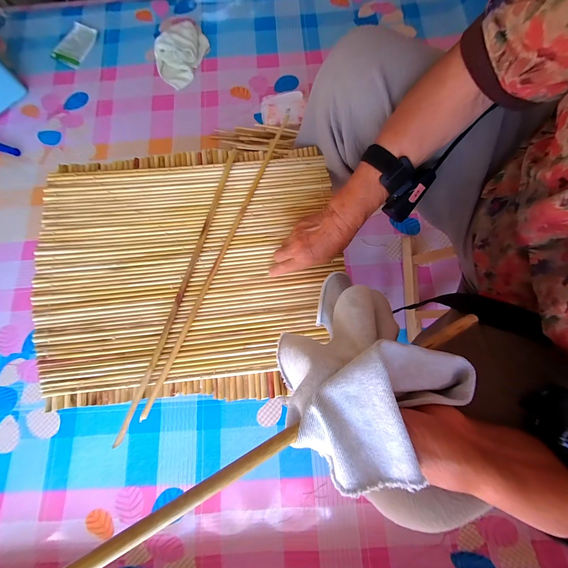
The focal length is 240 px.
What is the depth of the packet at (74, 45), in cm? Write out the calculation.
Opposite edges: (88, 26), (62, 63)
Real span ≈ 16.0 cm
Span in pixels = √((88 − 62)² + (63 − 26)²) = 45 px
Depth = focal length × real span / span in pixels = 240 × 16.0 / 45 = 85.3 cm
